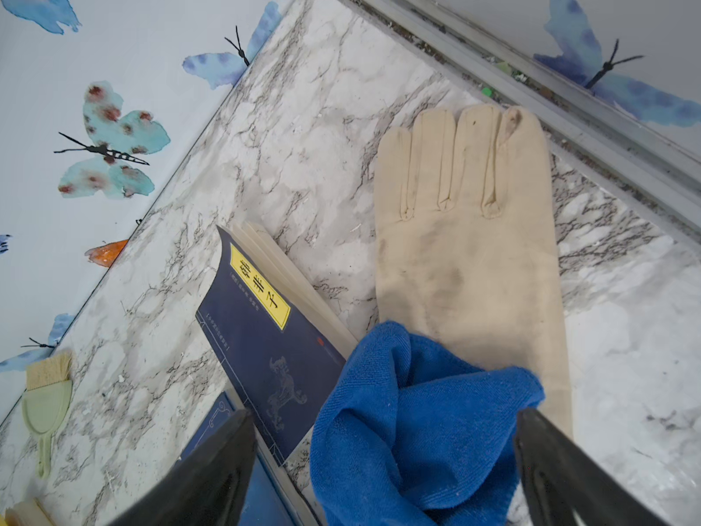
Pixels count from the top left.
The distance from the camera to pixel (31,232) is 42.4 cm.
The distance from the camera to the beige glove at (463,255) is 21.6 cm.
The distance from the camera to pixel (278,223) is 33.0 cm.
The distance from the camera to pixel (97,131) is 38.7 cm.
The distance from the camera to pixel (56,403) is 47.2 cm.
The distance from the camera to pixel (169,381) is 37.6 cm.
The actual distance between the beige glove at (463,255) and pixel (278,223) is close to 20.2 cm.
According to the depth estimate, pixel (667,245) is 17.2 cm from the camera.
